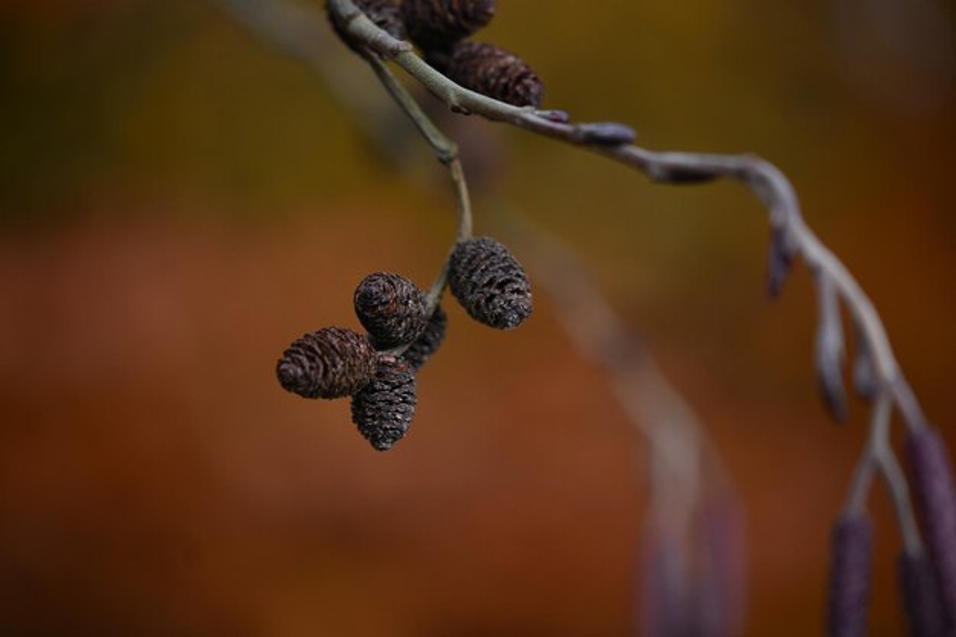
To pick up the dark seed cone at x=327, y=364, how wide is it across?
Probably around 10 millimeters.
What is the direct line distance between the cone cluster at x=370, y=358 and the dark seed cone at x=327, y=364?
Roughly 10 millimeters.
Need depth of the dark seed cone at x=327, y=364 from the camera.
Roughly 282 millimeters from the viewpoint.
